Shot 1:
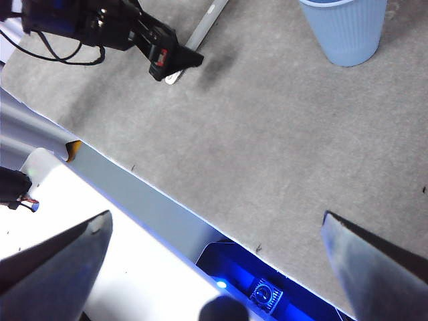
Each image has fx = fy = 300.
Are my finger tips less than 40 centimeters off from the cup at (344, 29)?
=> yes
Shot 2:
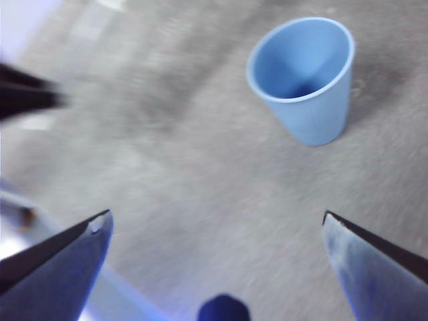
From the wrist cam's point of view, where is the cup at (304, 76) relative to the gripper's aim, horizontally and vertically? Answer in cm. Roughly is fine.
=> About 8 centimeters right and 4 centimeters up.
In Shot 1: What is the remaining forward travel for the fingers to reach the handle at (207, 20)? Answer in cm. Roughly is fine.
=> About 36 centimeters.
